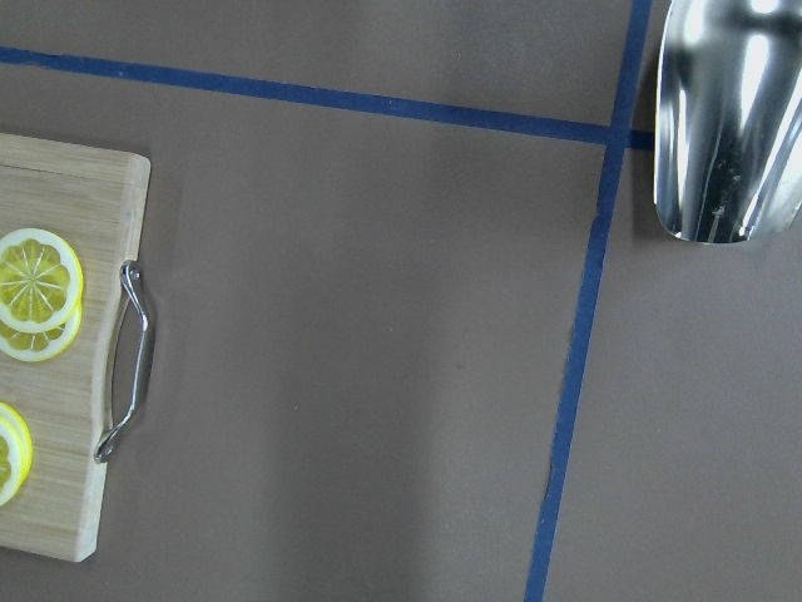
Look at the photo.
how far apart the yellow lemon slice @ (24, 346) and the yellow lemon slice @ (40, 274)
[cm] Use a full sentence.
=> The yellow lemon slice @ (24, 346) and the yellow lemon slice @ (40, 274) are 4.4 centimeters apart.
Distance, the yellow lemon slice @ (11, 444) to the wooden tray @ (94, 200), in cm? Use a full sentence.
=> A straight line from the yellow lemon slice @ (11, 444) to the wooden tray @ (94, 200) would be 14.8 centimeters long.
